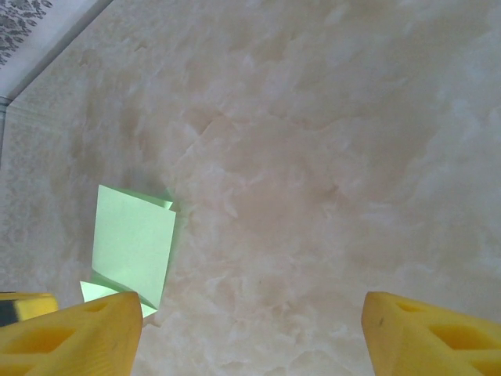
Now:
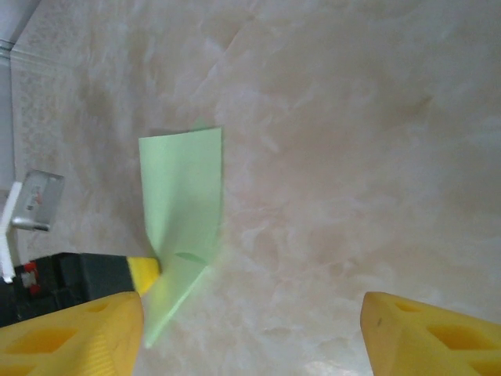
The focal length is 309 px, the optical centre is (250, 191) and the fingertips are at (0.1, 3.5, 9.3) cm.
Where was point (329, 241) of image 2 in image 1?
[272, 288]
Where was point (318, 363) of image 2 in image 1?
out of view
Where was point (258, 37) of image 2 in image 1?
[225, 129]
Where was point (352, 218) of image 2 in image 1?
[289, 270]
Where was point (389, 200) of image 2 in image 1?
[313, 257]
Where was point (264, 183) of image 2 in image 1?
[226, 241]
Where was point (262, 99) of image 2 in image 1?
[226, 175]
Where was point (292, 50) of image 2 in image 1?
[249, 142]
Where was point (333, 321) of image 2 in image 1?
[275, 354]
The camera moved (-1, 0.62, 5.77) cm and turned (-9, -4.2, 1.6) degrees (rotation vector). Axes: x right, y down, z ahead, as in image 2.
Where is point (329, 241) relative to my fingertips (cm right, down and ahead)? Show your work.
In image 1: (272, 288)
Lens distortion: small
Without the rotation = (272, 288) rotated by (9, 4.2, -1.6) degrees = (296, 236)
Disparity in x = 296 - 329 = -33 px
Pixels from centre = 296 - 250 = 46 px
Depth = (focal length * move right - pixels from centre * move ahead) / disparity = (309 * (-1) - 46 * 5.77) / (-33) = (-309 - 265.42) / (-33) = -574.42 / (-33) = 17.4 cm
Right of the camera = (x - centre x) * depth / focal length = (329 - 250) * 17.4 / 309 = 4.4 cm
Down from the camera = (y - centre y) * depth / focal length = (241 - 191) * 17.4 / 309 = 2.8 cm
From the fingertips = (right, down, depth) - fingertips = (4.4, 2.8, 17.4) - (0.1, 3.5, 9.3) = (4.3, -0.7, 8.1) cm
Between the fingers? no
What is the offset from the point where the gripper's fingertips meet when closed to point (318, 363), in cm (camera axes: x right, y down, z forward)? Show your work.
In image 1: out of view, so can't triangulate
Estimated depth ~ 17.6 cm
Right of the camera = (x - centre x) * depth / focal length = (318 - 250) * 17.6 / 309 = 3.9 cm
Down from the camera = (y - centre y) * depth / focal length = (363 - 191) * 17.6 / 309 = 9.8 cm
From the fingertips = (right, down, depth) - fingertips = (3.9, 9.8, 17.6) - (0.1, 3.5, 9.3) = (3.8, 6.3, 8.3) cm
Between the fingers? no
